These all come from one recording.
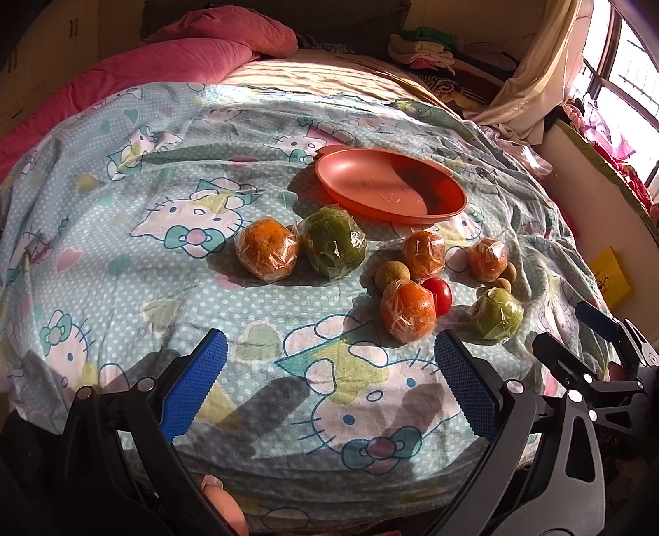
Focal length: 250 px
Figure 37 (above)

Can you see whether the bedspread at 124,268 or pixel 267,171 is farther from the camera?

pixel 267,171

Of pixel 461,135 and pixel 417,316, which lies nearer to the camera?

pixel 417,316

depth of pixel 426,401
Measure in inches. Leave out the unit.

5.3

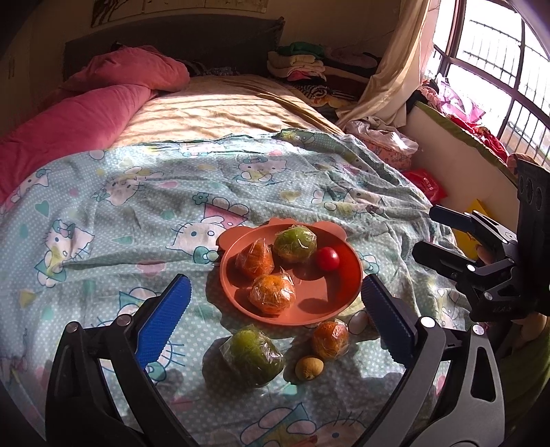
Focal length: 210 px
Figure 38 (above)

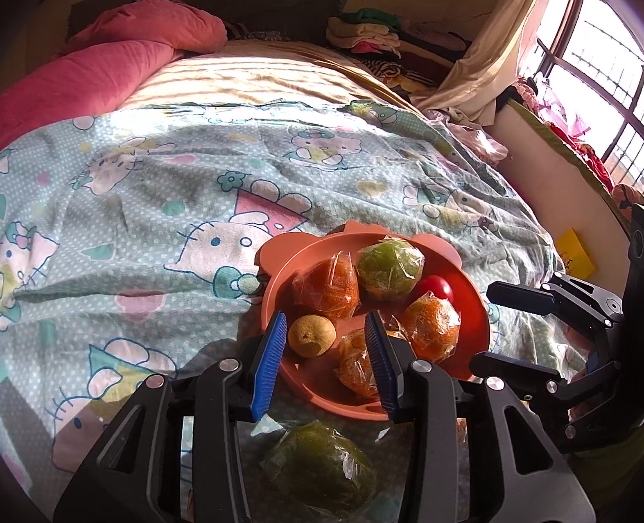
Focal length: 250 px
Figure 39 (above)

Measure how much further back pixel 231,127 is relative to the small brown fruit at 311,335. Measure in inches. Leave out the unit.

5.1

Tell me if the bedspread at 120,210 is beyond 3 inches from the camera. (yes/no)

Yes

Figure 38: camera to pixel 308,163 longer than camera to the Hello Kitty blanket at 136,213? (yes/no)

Yes

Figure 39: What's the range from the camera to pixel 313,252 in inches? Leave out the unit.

6.8

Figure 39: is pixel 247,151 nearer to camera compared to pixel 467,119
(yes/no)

Yes

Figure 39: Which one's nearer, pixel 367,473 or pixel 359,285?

pixel 367,473

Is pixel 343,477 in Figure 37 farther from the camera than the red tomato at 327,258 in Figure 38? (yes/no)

No

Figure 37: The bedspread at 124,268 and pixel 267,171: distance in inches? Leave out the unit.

6.4

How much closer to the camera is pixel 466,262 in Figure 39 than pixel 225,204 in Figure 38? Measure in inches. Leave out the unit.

2.9

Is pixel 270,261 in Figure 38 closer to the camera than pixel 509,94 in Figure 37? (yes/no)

Yes

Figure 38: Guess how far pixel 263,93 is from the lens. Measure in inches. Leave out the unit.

35.2

